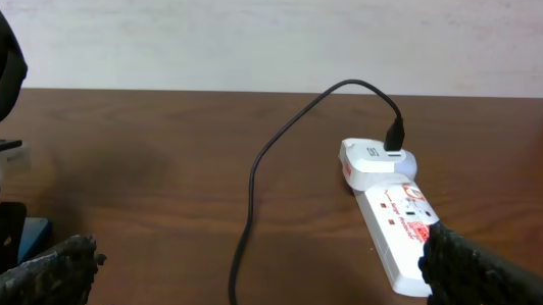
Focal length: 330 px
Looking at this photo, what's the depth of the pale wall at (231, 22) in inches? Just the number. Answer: 21.2
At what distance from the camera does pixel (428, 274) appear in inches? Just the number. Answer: 3.8
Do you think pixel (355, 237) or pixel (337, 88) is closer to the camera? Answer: pixel (355, 237)
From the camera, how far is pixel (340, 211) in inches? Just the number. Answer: 13.9
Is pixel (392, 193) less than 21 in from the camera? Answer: Yes
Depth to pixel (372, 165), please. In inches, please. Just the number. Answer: 13.4
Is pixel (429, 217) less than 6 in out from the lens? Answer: No
